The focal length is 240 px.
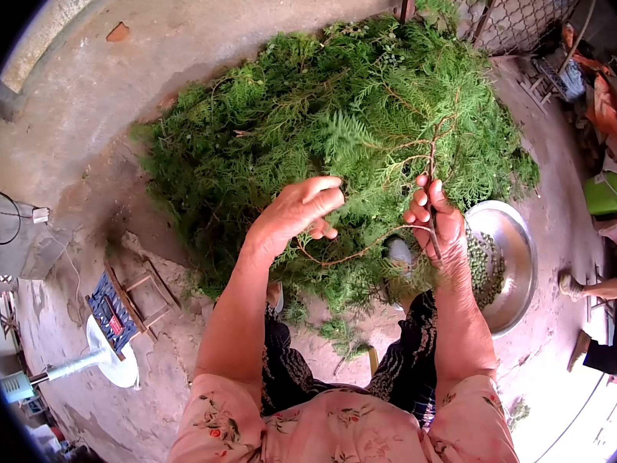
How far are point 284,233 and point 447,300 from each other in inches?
9.43

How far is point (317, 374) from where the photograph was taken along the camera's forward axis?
2.363ft

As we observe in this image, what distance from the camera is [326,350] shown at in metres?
0.721

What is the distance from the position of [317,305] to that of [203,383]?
0.547 m

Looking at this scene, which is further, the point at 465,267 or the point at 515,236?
the point at 515,236

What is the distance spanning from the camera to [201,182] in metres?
0.623

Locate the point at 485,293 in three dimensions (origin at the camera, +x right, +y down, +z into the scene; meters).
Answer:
(0.673, 0.241, 0.699)

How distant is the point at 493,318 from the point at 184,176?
1144 millimetres

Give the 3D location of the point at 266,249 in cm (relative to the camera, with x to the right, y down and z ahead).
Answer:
(-4.9, 2.1, 27.5)

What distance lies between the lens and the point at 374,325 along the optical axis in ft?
2.380

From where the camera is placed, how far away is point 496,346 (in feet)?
2.183

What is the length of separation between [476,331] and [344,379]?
61.3 centimetres

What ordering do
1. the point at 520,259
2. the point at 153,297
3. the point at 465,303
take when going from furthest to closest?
1. the point at 153,297
2. the point at 520,259
3. the point at 465,303

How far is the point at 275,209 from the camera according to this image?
0.906 feet

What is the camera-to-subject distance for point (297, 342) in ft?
2.416

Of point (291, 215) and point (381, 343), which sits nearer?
point (291, 215)

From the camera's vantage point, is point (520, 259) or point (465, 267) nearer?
point (465, 267)

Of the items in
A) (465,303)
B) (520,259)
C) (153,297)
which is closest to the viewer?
(465,303)

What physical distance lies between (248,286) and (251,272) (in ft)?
0.065

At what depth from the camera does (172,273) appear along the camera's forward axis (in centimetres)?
78.9

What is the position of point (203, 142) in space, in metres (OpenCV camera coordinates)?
(-0.294, -0.242, 0.577)

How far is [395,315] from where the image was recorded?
725 millimetres

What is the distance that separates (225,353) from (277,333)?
0.479 ft
